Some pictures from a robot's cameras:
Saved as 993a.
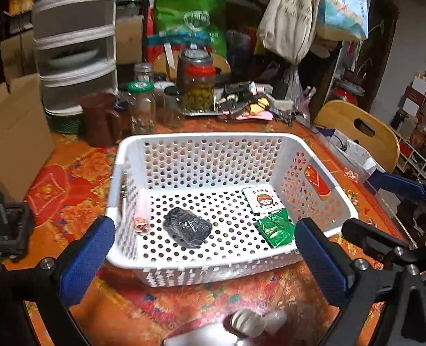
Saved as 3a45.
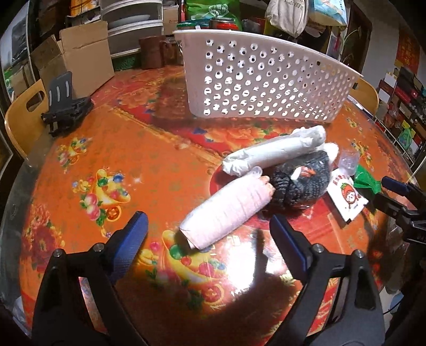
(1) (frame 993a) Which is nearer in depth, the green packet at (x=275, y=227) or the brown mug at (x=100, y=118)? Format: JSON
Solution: {"value": "green packet"}
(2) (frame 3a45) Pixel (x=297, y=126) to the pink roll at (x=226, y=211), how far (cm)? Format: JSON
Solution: {"value_cm": 20.7}
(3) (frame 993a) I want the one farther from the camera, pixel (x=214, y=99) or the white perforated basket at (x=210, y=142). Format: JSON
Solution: {"value": "pixel (x=214, y=99)"}
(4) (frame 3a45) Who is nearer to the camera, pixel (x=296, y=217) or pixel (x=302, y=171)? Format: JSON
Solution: {"value": "pixel (x=302, y=171)"}
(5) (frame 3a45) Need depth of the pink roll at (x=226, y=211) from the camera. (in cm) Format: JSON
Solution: {"value_cm": 10.6}
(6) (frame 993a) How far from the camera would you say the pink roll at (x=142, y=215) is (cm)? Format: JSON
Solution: {"value_cm": 30.6}
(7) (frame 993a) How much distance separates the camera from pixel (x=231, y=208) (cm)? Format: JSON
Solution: {"value_cm": 37.5}
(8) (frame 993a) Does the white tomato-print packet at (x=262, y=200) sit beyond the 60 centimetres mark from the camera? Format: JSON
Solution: {"value": false}
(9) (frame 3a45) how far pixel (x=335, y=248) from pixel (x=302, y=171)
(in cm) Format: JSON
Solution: {"value_cm": 9.2}
